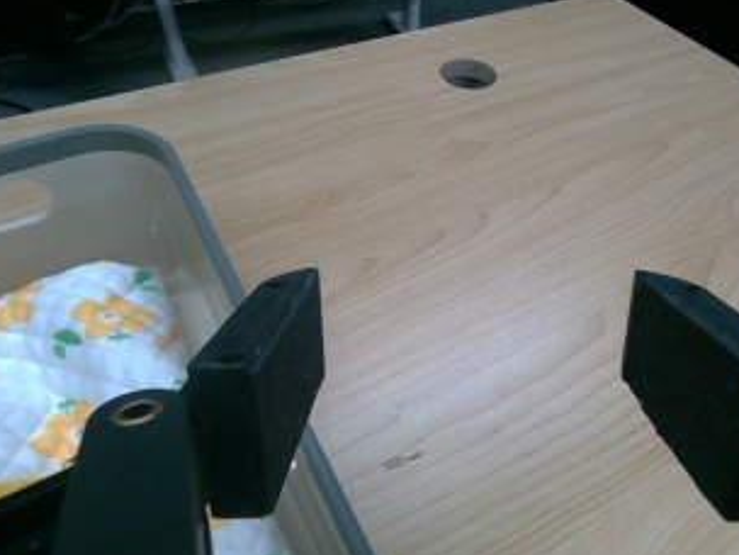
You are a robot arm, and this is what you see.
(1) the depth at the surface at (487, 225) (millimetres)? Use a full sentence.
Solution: The distance from the camera to the surface at (487, 225) is 333mm.
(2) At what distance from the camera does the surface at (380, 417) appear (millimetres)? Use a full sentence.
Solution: From the lens, the surface at (380, 417) is about 253mm away.
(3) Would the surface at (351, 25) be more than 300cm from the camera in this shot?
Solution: nope
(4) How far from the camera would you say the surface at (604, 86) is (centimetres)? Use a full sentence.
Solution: Measured from the camera, the surface at (604, 86) is 43.9cm away.
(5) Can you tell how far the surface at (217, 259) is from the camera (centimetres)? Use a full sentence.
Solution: The camera sees the surface at (217, 259) at a depth of 19.9cm.
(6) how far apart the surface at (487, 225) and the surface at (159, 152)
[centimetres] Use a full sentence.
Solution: In the real scene, the surface at (487, 225) and the surface at (159, 152) are separated by 19.2cm, point to point.
